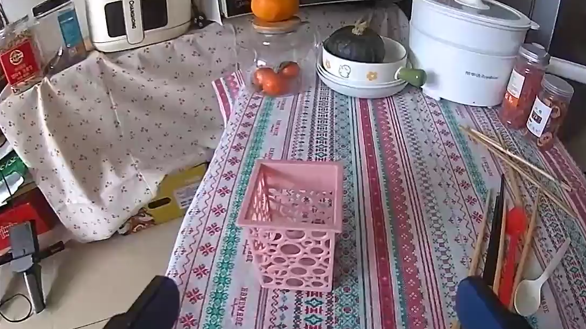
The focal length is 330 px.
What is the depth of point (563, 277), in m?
0.292
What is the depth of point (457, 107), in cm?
54.8
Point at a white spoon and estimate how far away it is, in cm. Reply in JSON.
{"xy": [528, 292], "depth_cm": 27.8}
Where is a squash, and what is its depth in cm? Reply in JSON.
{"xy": [356, 43], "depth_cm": 50.7}
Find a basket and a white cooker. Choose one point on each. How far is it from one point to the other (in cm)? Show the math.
Basket: pixel (291, 212), depth ≈ 32.4 cm
White cooker: pixel (466, 40), depth ≈ 45.4 cm
Difference across the image ≈ 37.1 cm
Depth difference = 45.4 - 32.4 = 13.0 cm
Distance = √(difference across the image² + depth difference²) = √(37.1² + 13.0²) = 39.3 cm
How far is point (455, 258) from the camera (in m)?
0.326
